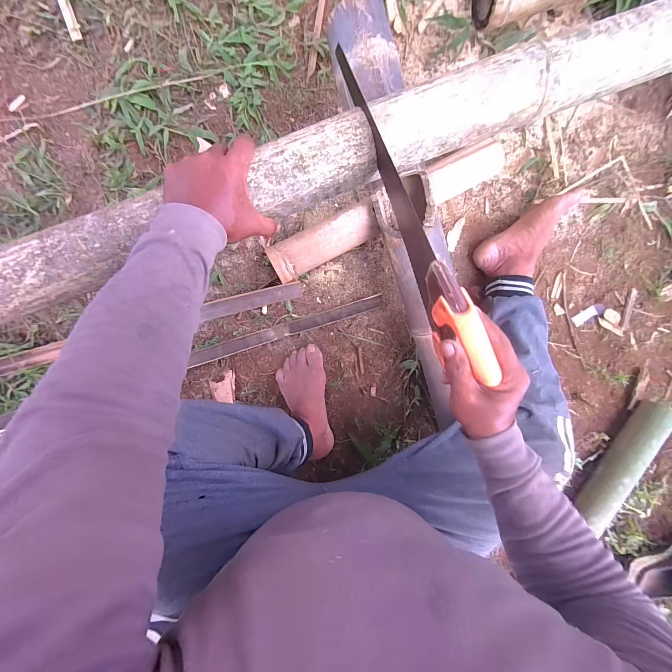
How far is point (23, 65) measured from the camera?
52.4 centimetres

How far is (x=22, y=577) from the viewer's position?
12.2 centimetres

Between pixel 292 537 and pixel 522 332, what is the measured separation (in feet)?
1.636

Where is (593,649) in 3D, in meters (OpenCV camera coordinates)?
(0.164, 0.199, 0.189)

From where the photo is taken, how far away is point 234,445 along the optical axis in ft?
1.344

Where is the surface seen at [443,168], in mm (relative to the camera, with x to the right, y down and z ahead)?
(204, -317, 561)

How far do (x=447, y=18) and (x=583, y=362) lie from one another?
2.568 ft

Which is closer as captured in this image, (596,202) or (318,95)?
(318,95)

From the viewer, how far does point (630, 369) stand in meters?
0.698

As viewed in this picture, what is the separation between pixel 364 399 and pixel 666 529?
825mm

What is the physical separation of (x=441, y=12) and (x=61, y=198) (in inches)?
32.62

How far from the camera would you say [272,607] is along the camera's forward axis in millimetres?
165

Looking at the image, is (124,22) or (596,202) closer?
(124,22)

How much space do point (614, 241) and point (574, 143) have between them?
0.777 feet

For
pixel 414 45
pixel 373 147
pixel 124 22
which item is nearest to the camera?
pixel 373 147

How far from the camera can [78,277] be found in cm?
37.7

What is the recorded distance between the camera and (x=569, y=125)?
63.3 centimetres

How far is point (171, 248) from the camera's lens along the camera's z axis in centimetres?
28.9

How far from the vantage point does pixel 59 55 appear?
0.531 metres

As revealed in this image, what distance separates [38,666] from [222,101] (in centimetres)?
73.0

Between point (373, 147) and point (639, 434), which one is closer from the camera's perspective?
point (373, 147)

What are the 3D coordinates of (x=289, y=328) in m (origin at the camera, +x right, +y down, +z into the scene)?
(-0.093, -0.014, 0.593)

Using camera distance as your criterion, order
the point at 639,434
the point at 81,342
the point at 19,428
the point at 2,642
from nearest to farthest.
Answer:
the point at 2,642, the point at 19,428, the point at 81,342, the point at 639,434
